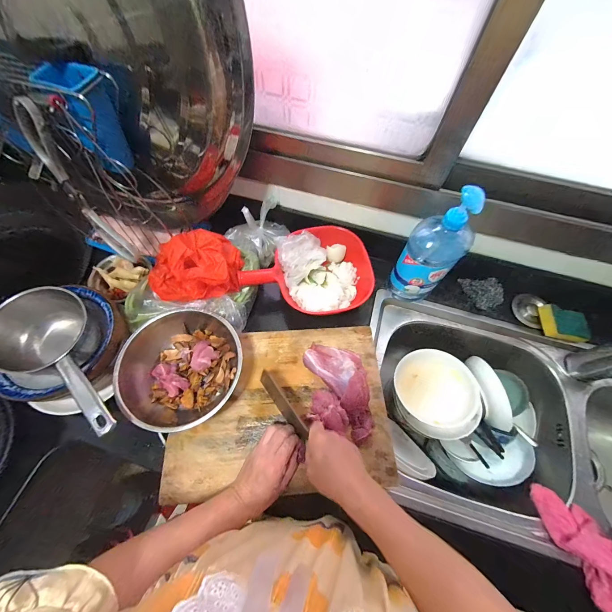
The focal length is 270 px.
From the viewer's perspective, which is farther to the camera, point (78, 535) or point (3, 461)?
point (78, 535)

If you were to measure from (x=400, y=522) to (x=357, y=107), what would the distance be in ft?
1.954

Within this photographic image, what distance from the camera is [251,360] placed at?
0.554m

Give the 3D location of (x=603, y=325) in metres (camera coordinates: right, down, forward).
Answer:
(0.742, 0.049, 0.676)

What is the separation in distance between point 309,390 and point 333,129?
48.1 centimetres

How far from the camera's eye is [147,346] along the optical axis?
0.513 meters

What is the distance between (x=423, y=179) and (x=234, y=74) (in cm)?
34.9

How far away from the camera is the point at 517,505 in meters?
0.532

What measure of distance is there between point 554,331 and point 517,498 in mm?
348

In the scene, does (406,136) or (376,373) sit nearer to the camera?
(406,136)

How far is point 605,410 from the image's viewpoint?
706 mm

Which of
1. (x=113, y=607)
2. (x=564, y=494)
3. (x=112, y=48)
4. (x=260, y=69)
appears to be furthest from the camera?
(x=564, y=494)

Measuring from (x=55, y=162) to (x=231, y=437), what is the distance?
0.516m

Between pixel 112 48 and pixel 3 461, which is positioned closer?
pixel 112 48

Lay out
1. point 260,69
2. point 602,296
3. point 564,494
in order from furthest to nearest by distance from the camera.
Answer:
point 602,296 > point 564,494 > point 260,69

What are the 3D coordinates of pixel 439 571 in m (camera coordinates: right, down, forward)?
(0.135, 0.269, 0.275)

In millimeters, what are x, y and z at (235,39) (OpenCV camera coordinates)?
(-91, -344, 350)

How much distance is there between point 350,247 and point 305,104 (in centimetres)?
29.8

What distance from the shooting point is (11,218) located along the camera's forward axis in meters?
0.879

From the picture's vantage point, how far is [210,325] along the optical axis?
0.568 meters

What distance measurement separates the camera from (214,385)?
20.15 inches

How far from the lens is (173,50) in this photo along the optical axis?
15.22 inches

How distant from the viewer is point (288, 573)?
0.252 meters
